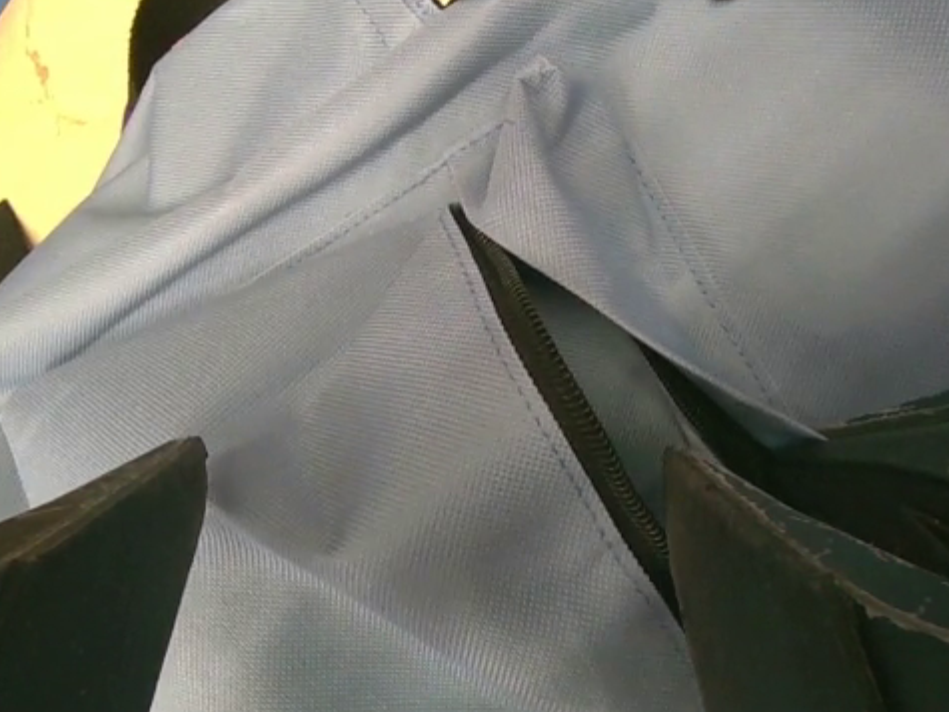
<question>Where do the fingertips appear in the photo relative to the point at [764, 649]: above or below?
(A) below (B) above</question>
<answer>B</answer>
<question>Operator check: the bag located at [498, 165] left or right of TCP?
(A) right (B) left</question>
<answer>A</answer>
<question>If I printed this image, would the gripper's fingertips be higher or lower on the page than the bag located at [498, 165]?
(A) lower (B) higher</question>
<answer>A</answer>
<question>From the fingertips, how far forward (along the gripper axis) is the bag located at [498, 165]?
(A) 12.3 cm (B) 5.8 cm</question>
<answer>B</answer>
